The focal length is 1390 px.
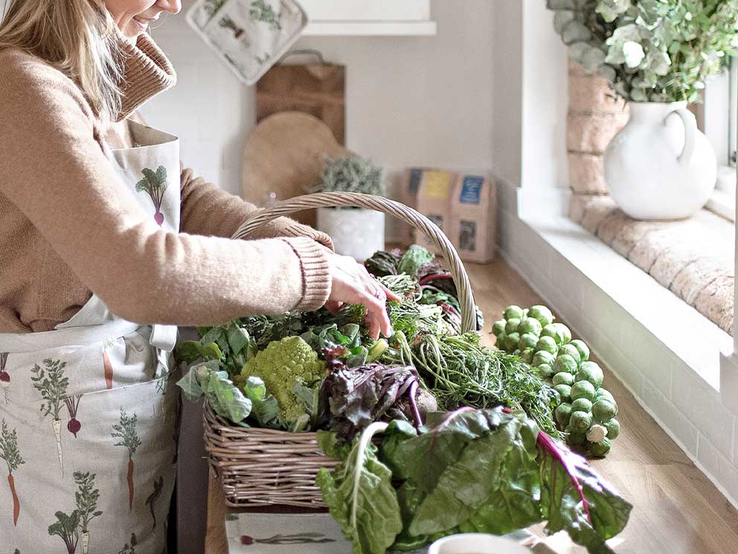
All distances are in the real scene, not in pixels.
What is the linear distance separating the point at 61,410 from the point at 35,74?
461 millimetres

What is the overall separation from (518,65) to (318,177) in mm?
569

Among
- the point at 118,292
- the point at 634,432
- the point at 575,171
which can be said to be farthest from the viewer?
the point at 575,171

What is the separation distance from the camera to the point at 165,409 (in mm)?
1871

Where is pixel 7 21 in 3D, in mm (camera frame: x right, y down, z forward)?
(-442, -313, 1665)

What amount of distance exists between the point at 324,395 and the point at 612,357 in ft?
2.85

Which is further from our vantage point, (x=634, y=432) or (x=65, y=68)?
(x=634, y=432)

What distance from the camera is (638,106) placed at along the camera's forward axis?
8.87ft

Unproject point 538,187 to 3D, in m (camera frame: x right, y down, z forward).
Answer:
(0.38, -0.20, 3.19)

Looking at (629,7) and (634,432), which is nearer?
(634,432)

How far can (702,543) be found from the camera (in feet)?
5.21

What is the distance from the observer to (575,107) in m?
3.15

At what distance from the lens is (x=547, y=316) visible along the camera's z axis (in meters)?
2.08

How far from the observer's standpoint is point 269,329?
1.78 meters

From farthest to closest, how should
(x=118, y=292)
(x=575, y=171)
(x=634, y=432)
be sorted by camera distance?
(x=575, y=171) > (x=634, y=432) > (x=118, y=292)

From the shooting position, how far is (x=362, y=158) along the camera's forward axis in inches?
136

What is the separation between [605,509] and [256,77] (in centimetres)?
190

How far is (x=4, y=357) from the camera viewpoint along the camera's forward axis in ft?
5.87

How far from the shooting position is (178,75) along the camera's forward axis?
138 inches

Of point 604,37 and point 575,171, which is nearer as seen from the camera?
point 604,37

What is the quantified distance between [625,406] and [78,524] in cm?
82

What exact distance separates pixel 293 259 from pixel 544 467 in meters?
0.38

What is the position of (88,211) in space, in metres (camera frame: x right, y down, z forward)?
(-0.30, -0.07, 1.48)
